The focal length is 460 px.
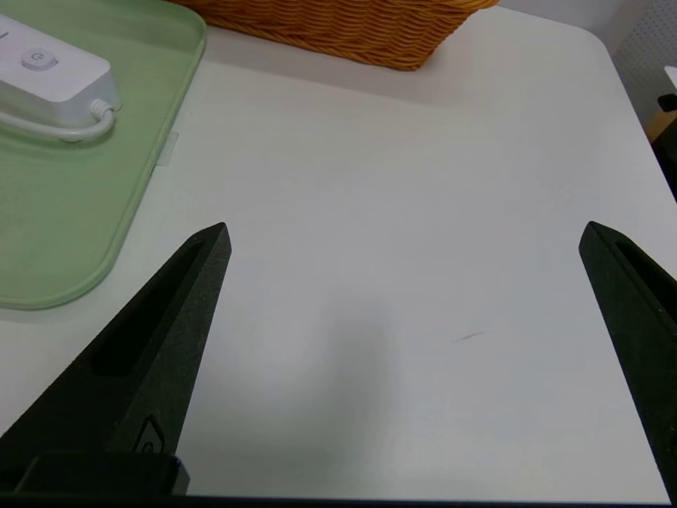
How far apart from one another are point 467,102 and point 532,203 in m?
0.114

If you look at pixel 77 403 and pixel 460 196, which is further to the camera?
pixel 460 196

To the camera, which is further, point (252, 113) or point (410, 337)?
point (252, 113)

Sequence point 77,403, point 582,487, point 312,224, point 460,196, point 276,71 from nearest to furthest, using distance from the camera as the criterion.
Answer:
point 77,403 → point 582,487 → point 312,224 → point 460,196 → point 276,71

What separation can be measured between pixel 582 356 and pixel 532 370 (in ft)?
0.125

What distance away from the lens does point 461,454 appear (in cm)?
22.4

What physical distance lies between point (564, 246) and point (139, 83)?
321mm

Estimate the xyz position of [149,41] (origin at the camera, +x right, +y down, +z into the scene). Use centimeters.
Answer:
(-14.3, -16.1, 35.6)

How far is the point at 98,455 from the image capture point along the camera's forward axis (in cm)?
6.6

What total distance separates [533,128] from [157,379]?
1.283 ft

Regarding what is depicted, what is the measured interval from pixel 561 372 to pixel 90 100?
0.323 meters

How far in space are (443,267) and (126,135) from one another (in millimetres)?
219

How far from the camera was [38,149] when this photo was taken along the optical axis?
0.922 ft

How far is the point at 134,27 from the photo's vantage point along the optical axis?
0.361 metres

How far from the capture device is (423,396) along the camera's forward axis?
23.8 centimetres

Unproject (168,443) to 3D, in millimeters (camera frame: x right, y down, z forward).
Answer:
(-33, 37, 91)

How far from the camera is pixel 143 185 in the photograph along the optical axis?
0.278 meters

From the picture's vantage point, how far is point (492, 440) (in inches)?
9.09

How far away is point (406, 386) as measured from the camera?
24.0 cm

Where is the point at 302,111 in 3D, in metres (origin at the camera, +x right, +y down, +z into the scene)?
(-0.026, -0.107, 0.349)

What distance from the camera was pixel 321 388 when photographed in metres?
0.231

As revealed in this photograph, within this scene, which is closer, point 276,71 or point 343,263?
point 343,263

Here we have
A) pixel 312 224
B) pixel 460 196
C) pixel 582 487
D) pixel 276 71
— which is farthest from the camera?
pixel 276 71
